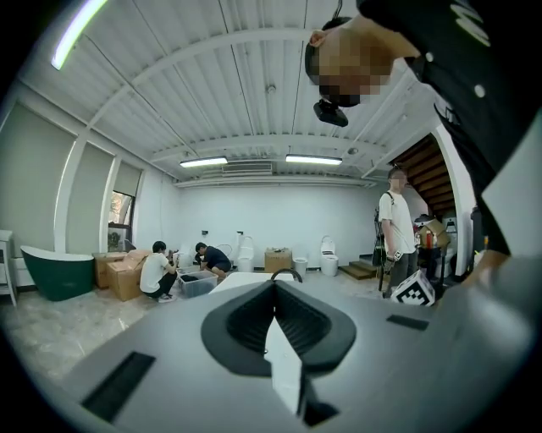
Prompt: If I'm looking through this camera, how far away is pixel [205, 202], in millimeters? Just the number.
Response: 3754

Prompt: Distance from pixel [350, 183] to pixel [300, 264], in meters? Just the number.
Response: 2.620

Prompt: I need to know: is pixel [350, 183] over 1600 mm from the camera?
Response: yes

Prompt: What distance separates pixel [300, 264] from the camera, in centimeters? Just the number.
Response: 293.6

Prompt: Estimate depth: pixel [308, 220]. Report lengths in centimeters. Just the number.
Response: 357.3

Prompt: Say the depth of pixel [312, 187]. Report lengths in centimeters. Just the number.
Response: 366.6

